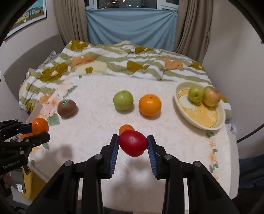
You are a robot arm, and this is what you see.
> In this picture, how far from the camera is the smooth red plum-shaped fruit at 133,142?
~104 mm
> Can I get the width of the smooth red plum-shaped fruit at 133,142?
~34 mm
